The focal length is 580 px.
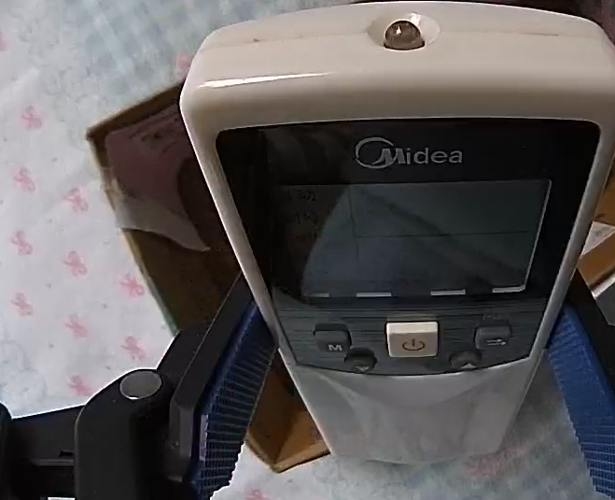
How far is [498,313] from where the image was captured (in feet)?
0.32

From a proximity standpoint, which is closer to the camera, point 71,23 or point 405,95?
point 405,95

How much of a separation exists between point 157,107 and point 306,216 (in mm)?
188

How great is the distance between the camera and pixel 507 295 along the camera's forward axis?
9.5cm

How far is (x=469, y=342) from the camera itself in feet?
0.34

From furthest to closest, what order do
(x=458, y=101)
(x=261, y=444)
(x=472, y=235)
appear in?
1. (x=261, y=444)
2. (x=472, y=235)
3. (x=458, y=101)

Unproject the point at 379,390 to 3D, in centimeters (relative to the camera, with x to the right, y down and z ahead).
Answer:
(1.4, 3.0, 12.2)

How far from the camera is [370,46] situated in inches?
2.56

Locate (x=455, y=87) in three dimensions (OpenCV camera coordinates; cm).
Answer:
(1.7, -1.8, 6.3)

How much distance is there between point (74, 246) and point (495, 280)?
1.000ft

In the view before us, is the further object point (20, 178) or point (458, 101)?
point (20, 178)

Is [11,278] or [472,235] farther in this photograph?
[11,278]

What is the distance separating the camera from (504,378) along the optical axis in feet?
0.39

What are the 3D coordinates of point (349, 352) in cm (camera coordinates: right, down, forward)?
(0.8, 2.0, 10.9)

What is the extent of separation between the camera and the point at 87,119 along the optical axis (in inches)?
13.31

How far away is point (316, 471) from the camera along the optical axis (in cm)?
34.9

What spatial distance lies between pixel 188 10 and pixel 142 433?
1.045ft

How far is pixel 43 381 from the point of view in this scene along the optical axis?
342 mm

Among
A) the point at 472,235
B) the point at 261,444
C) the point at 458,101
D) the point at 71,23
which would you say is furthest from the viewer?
the point at 71,23

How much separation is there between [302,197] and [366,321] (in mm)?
30

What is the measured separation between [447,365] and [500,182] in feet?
0.16

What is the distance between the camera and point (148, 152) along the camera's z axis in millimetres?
289

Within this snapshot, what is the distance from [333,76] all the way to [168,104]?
0.20 m
